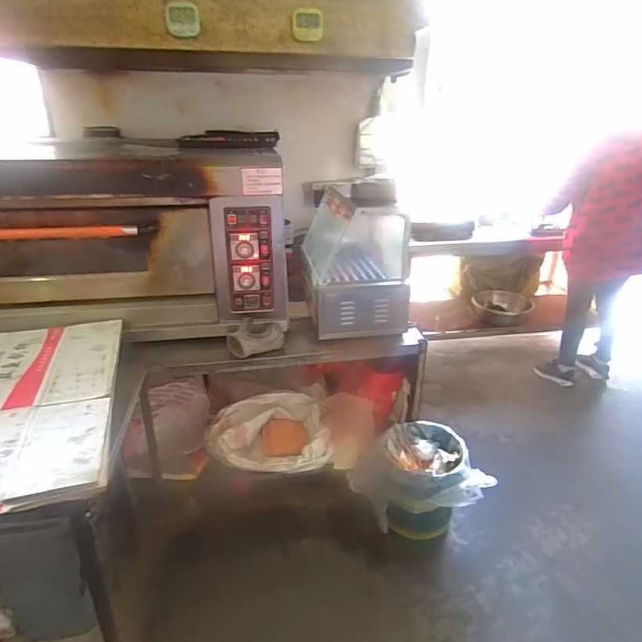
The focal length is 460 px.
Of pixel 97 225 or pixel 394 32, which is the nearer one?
pixel 394 32

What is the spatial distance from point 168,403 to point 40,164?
3.361 feet

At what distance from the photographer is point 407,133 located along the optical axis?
266.1 cm

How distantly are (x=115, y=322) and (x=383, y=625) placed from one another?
1292 mm

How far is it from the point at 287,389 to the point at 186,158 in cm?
108.2

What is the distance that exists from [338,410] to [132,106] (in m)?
1.66

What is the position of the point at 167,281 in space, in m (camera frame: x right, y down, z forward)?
(-0.534, -0.136, 1.619)

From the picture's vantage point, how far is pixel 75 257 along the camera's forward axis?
1543 millimetres

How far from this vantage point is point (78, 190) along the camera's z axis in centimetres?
142.1

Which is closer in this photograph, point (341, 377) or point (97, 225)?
point (97, 225)

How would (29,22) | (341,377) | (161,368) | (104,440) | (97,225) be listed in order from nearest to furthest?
(104,440) → (29,22) → (97,225) → (161,368) → (341,377)

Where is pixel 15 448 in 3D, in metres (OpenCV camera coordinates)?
(-0.647, 0.271, 0.987)

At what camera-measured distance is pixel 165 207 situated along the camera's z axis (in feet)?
4.82

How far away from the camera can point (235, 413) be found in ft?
6.09

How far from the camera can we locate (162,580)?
57.61 inches

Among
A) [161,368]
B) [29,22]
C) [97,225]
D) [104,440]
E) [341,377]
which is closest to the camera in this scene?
[104,440]

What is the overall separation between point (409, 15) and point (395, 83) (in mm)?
1005

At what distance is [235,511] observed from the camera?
6.110 feet

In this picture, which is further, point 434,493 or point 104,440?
point 434,493

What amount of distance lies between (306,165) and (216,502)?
167.0 centimetres

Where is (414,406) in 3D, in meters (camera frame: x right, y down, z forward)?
(0.366, 0.333, 1.802)

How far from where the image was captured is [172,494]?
1763 millimetres

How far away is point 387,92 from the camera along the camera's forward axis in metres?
2.25
